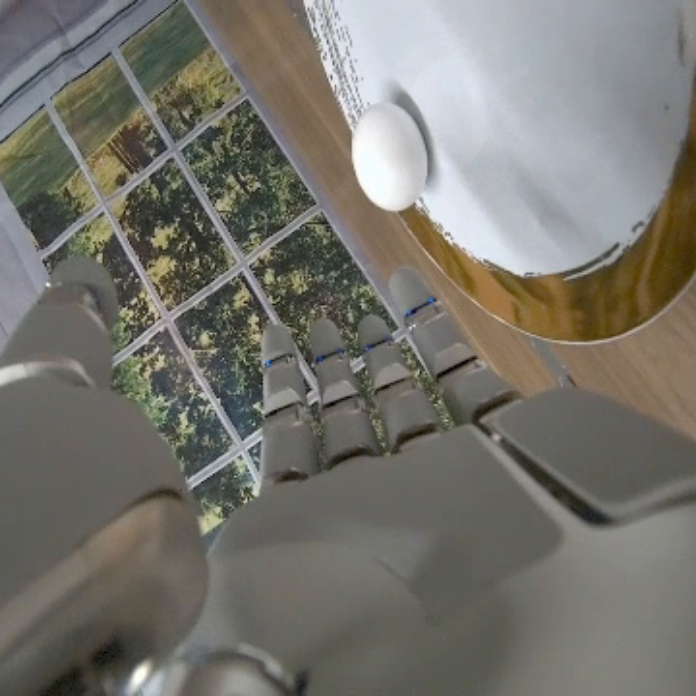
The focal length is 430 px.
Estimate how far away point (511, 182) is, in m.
0.21
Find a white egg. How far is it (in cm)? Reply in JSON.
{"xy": [387, 142], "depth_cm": 25.2}
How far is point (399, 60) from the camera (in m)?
0.24
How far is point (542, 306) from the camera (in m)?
0.23
